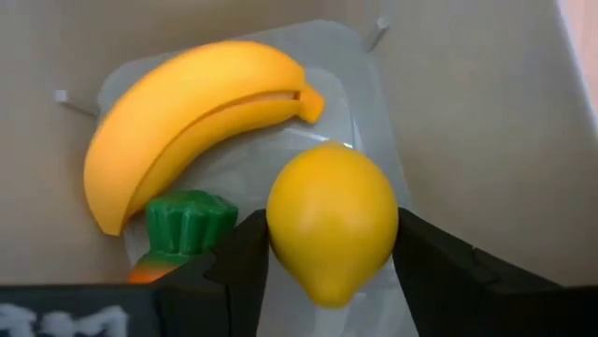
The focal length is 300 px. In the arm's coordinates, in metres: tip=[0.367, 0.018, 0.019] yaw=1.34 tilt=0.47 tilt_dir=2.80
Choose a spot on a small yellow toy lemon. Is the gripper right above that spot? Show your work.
Small yellow toy lemon: at (333, 207)
Spot straight below the gripper: (330, 222)
Gap right in the picture ≈ -0.003 m
Gap up in the picture ≈ 0.005 m
Picture right, in the arm's axes = (cos(yaw), sin(yaw)) = (cos(1.34), sin(1.34)) = (0.229, 0.973)
Picture up, in the arm's axes = (-sin(yaw), cos(yaw)) = (-0.973, 0.229)
Move = gap right × picture right + gap up × picture up = -0.003 × (0.229, 0.973) + 0.005 × (-0.973, 0.229) = (-0.006, -0.002) m
New position = tip + move = (0.367, 0.018) + (-0.006, -0.002) = (0.361, 0.016) m
Length of the move = √((-0.006)² + (-0.002)²) = 0.006 m
Lined up (within 0.02 m)? 0.006 < 0.02, so yes
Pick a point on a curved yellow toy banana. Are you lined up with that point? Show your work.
Curved yellow toy banana: at (229, 89)
Spot straight below the gripper: (330, 222)
Gap right in the picture ≈ -0.035 m
Gap up in the picture ≈ 0.044 m
Picture right, in the arm's axes = (cos(yaw), sin(yaw)) = (cos(1.34), sin(1.34)) = (0.229, 0.973)
Picture up, in the arm's axes = (-sin(yaw), cos(yaw)) = (-0.973, 0.229)
Move = gap right × picture right + gap up × picture up = -0.035 × (0.229, 0.973) + 0.044 × (-0.973, 0.229) = (-0.051, -0.024) m
New position = tip + move = (0.367, 0.018) + (-0.051, -0.024) = (0.316, -0.006) m
Length of the move = √((-0.051)² + (-0.024)²) = 0.056 m
Lined up (within 0.02 m)? 0.056 ≥ 0.02, so no
